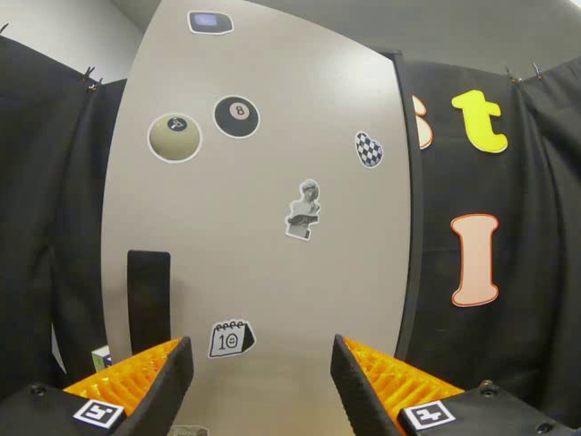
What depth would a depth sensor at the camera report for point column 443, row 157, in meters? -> 0.756
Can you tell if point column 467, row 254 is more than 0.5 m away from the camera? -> Yes
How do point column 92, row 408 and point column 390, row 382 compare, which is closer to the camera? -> point column 92, row 408
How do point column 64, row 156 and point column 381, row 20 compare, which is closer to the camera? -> point column 64, row 156
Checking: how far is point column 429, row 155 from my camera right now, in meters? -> 0.763
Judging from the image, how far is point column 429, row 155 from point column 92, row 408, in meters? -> 0.889
